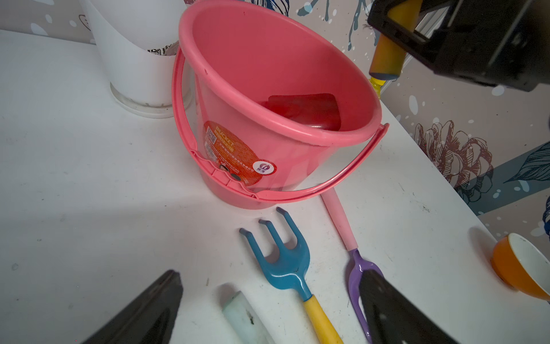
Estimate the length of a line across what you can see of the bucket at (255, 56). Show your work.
Real size ≈ 22.4 cm
Opposite edges: (182, 138), (341, 53)
Apparent size = √((341 - 182)² + (138 - 53)²) = 180 px
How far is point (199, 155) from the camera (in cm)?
20.3
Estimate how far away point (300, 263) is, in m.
0.244
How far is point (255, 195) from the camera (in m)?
0.194
